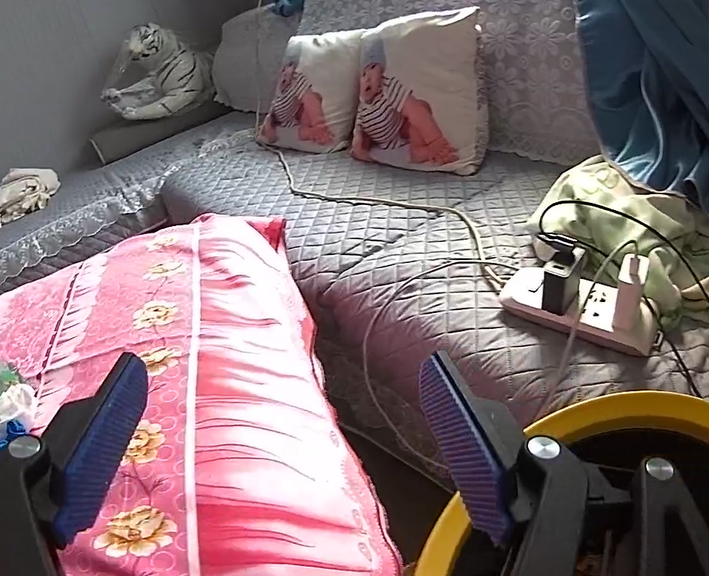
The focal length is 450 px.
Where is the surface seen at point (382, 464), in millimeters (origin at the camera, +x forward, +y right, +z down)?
(709, 53, 295)

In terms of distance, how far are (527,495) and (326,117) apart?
1238mm

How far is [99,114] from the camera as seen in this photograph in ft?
6.46

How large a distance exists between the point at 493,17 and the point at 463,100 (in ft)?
0.81

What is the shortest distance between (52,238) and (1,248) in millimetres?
218

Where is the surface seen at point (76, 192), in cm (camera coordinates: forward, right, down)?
(156.2, -115.0, -38.2)

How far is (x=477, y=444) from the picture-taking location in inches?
3.51

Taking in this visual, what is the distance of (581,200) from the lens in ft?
1.63

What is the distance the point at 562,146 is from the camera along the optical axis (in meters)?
0.85

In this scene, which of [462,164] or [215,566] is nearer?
[215,566]

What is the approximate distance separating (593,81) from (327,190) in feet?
2.00

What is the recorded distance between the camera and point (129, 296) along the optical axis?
466mm

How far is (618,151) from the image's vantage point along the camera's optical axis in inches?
24.50

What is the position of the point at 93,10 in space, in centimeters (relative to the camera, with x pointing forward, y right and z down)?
(171.4, -134.6, -146.0)

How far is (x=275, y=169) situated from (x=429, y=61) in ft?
1.67

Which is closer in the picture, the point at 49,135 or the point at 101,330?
the point at 101,330

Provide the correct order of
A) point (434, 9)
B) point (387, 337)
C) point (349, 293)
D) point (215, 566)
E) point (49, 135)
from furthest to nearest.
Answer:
point (49, 135)
point (434, 9)
point (349, 293)
point (387, 337)
point (215, 566)

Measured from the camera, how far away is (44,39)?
5.312ft

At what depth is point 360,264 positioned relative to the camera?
2.271ft

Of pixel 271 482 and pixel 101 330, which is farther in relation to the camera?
pixel 101 330

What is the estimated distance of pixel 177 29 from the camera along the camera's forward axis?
6.676ft

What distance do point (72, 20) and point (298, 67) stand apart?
153.1 centimetres

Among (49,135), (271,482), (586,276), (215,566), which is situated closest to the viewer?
(215,566)
